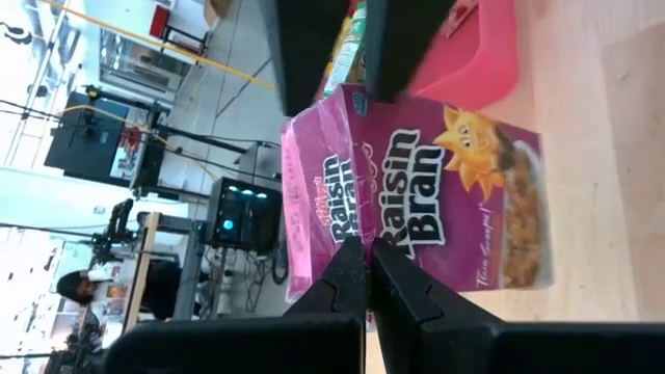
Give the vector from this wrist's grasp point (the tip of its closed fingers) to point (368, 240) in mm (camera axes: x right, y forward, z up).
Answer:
(0, -8, 4)

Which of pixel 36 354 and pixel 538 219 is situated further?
pixel 36 354

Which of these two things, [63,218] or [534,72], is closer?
[534,72]

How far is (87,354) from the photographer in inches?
92.10

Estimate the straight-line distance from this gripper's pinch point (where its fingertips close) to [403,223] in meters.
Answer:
0.015

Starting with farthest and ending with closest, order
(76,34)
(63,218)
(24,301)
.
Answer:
1. (76,34)
2. (63,218)
3. (24,301)

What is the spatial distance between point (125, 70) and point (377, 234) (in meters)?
6.010

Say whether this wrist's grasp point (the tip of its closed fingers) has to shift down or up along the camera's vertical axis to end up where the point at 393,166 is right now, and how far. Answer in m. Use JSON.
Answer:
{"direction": "up", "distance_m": 0.027}

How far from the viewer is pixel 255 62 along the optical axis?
4021 mm

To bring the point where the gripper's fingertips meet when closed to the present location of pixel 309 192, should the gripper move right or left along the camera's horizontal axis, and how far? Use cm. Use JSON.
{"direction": "left", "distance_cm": 1.9}

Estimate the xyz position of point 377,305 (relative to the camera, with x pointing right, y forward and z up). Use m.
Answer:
(0.011, 0.091, -0.031)

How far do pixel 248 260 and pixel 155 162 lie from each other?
1.062 meters

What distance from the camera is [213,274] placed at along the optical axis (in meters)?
2.797

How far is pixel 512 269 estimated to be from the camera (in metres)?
0.135

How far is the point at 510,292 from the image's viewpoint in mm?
247

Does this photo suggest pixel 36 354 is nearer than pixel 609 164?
No

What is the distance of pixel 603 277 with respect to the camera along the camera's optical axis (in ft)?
0.672

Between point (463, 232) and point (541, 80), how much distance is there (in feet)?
0.692

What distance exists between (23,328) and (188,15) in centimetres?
450.6

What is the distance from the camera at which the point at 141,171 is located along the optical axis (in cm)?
253.4

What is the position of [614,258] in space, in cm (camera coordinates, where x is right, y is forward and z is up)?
(17.0, 20.2, -4.1)

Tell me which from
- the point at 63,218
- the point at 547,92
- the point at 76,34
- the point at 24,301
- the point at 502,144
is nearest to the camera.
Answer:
the point at 502,144

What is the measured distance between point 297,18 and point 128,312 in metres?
2.574

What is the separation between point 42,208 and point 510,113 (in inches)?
198.13

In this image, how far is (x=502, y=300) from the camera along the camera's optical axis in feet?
0.824

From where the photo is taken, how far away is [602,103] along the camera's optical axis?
0.743 ft

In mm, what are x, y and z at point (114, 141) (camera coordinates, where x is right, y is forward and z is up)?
(-1521, 2303, 335)
